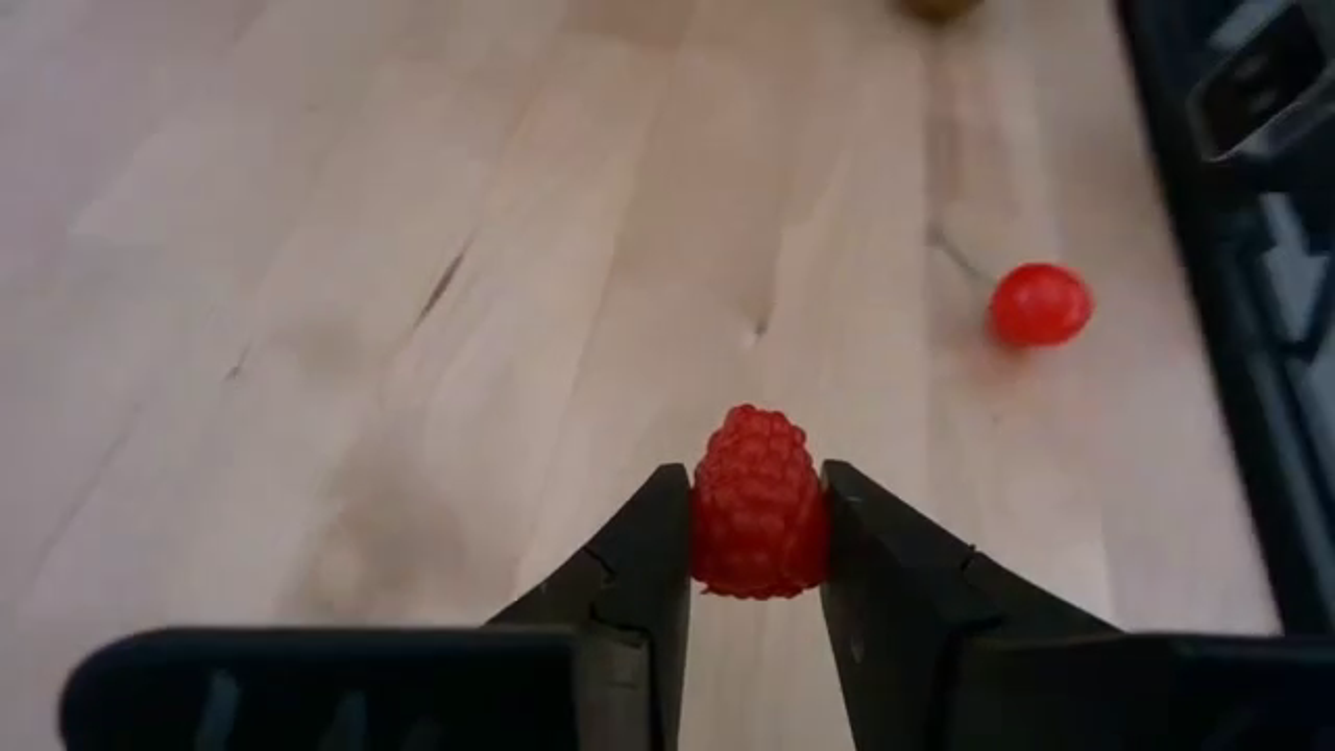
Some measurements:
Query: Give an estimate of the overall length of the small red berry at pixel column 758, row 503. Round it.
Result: 1 inch
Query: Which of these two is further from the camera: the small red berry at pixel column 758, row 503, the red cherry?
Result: The red cherry
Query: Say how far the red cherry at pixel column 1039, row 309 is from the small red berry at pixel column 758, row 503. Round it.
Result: 5 inches
